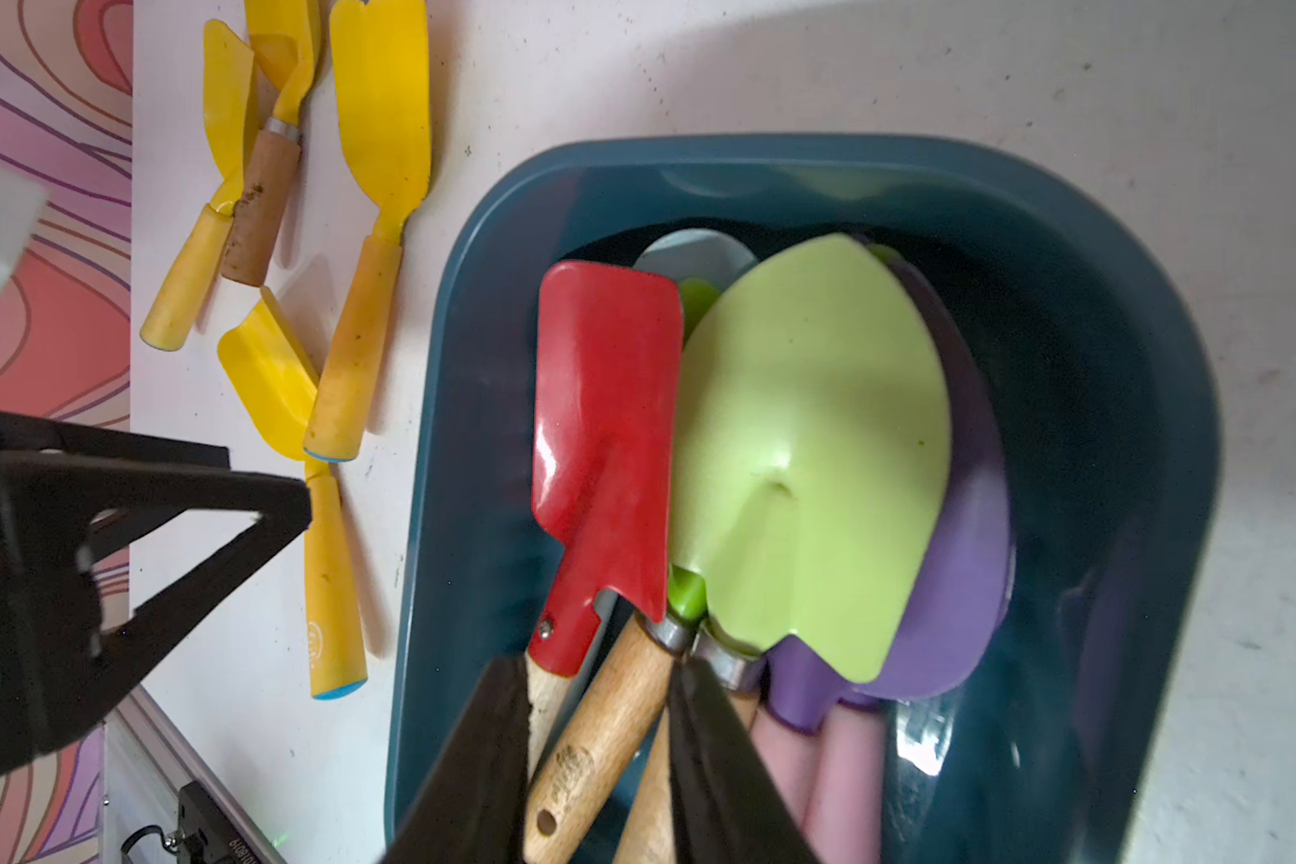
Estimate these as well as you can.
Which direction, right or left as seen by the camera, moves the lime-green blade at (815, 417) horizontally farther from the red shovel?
right
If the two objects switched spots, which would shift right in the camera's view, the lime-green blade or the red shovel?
the red shovel
